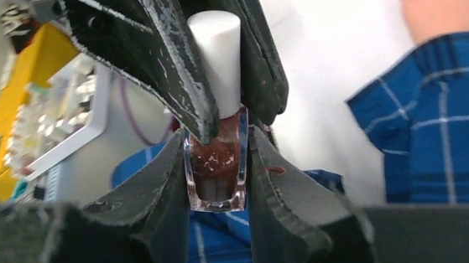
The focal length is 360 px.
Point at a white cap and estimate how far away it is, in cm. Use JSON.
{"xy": [215, 24], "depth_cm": 10.0}
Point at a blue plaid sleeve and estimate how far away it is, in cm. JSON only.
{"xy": [442, 135], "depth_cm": 28.8}
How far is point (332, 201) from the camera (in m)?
0.075
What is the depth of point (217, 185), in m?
0.114
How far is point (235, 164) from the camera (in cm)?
11.1
